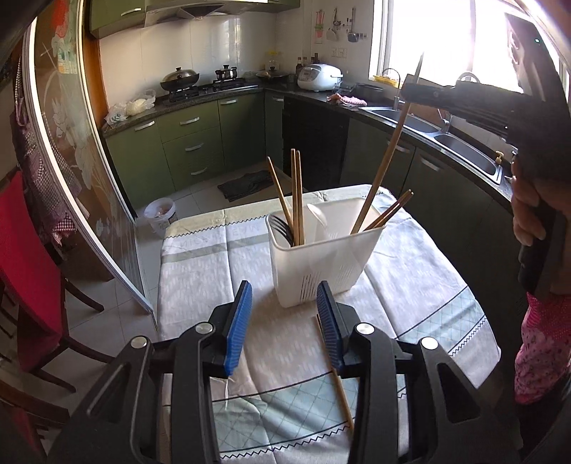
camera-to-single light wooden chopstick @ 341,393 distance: 24.7 centimeters
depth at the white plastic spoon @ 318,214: 29.0 centimeters
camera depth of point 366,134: 98.2 centimeters
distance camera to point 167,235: 46.2 centimeters
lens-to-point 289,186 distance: 180.4 centimeters
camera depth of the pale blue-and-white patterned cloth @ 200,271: 39.8 centimeters
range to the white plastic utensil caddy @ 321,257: 26.0 centimeters
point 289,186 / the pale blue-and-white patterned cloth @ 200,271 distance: 149.6 centimeters
